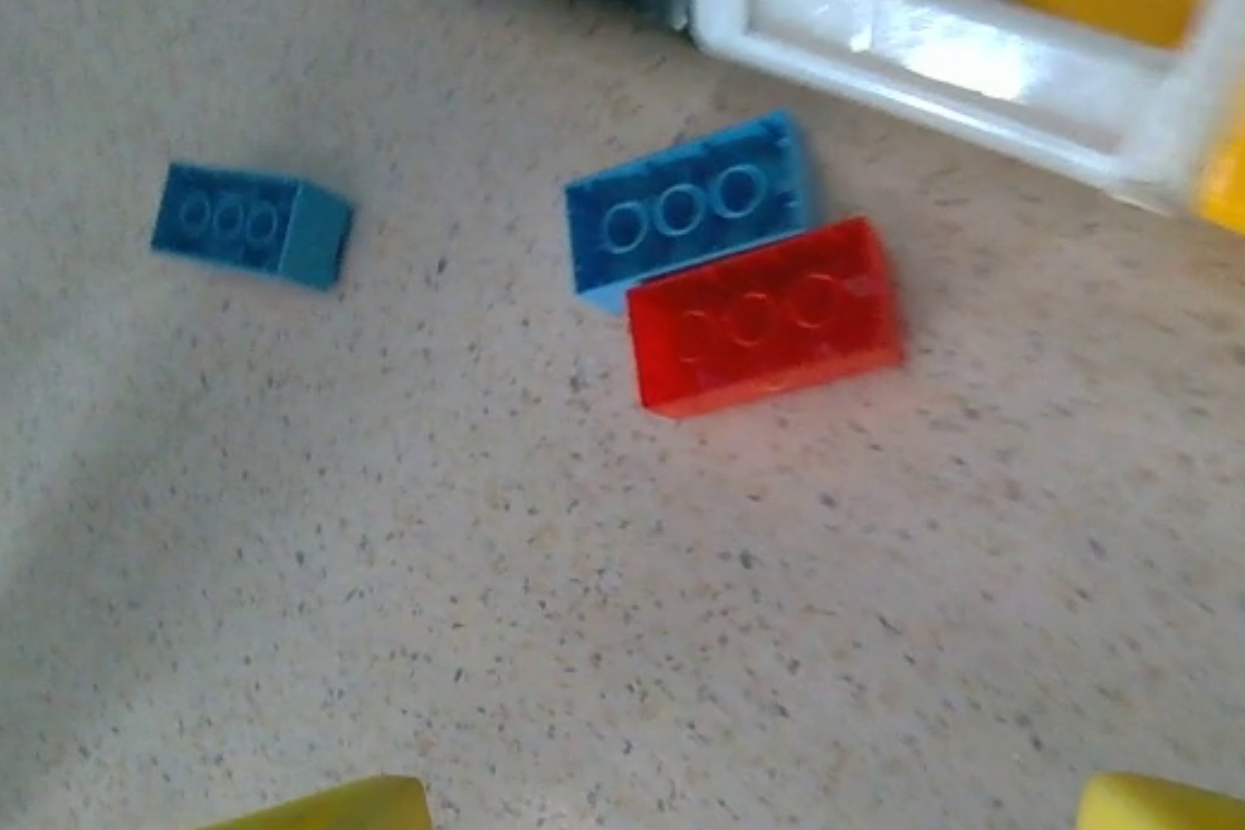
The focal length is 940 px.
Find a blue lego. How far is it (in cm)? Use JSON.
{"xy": [257, 223], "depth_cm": 29.6}
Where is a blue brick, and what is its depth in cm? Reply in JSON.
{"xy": [709, 199], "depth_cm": 23.3}
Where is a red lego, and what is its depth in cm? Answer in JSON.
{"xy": [788, 314], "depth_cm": 22.0}
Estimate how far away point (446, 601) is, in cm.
27.8
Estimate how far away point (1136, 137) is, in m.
0.18
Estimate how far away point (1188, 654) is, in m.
0.20
